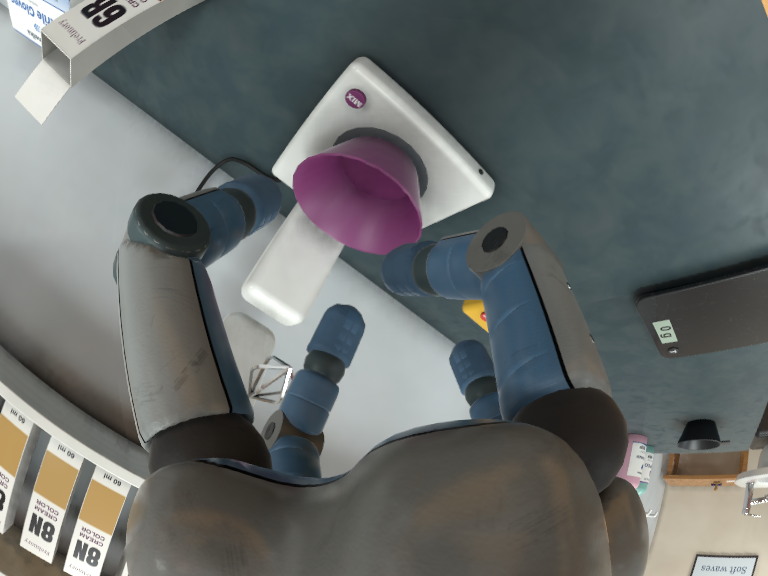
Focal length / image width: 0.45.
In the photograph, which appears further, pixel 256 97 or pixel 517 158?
pixel 256 97

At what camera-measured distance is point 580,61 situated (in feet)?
0.580

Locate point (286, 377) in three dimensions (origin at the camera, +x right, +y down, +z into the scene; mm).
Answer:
(-56, 52, 190)

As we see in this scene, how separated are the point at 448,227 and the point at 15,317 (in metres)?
0.561

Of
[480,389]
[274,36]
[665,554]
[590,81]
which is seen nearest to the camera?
[480,389]

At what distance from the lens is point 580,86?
0.193 meters

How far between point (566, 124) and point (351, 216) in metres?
0.222

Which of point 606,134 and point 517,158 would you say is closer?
point 606,134

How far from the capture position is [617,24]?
141 mm

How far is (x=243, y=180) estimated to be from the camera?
11.1 centimetres

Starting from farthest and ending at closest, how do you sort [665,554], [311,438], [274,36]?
1. [665,554]
2. [274,36]
3. [311,438]

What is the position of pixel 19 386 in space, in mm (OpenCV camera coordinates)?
(-370, 100, 201)

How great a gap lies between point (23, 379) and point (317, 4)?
47.3 centimetres

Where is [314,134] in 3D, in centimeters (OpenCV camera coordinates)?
(-6.7, -14.7, 30.6)

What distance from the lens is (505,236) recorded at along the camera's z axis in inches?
3.34

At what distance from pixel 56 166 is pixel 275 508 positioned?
1.806 ft

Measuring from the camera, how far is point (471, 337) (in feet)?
2.007

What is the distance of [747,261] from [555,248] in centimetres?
23.0

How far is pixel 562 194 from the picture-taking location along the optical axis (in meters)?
0.283

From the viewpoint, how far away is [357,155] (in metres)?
0.242

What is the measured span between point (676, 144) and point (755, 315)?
258mm

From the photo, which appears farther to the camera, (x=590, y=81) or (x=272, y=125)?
(x=272, y=125)

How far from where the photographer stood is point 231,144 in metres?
0.398
